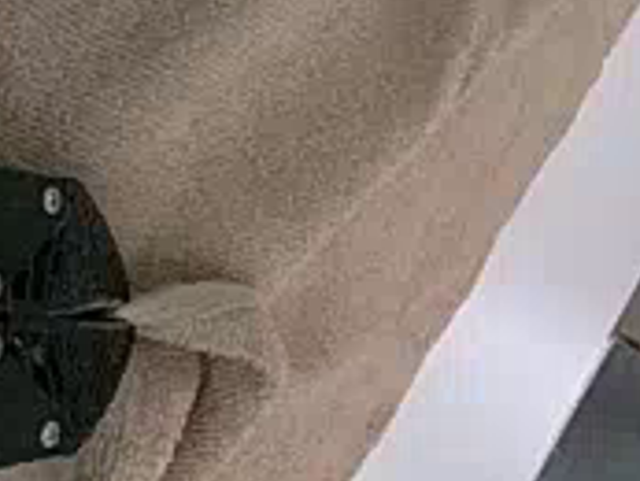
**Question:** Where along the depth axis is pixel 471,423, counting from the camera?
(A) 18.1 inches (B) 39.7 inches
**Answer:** A

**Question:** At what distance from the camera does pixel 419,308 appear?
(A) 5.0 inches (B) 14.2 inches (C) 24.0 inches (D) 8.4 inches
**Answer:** B

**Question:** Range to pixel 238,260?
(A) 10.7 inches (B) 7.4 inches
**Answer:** A

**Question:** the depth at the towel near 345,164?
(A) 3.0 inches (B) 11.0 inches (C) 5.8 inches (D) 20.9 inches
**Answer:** B

